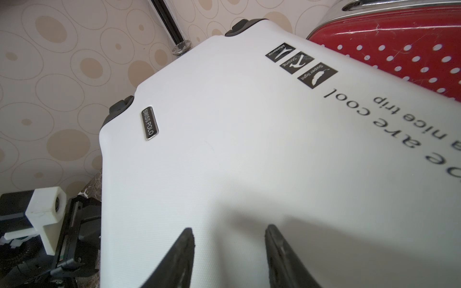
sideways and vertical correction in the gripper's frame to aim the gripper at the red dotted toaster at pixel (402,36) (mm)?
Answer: Move the gripper 204 mm right and 108 mm up.
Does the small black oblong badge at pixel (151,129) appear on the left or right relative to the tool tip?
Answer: I'd say left.
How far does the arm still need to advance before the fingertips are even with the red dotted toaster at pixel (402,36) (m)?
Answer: Around 0.163 m to go.
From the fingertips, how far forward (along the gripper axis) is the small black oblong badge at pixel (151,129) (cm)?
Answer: That'd be 11.5 cm.
